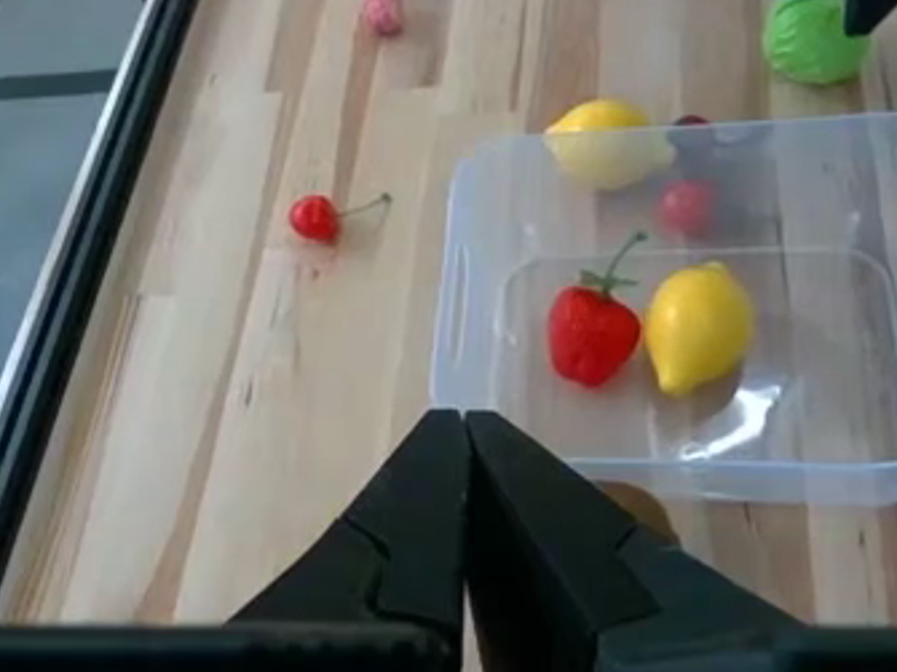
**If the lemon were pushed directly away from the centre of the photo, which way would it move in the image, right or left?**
right

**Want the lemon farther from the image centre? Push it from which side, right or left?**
left

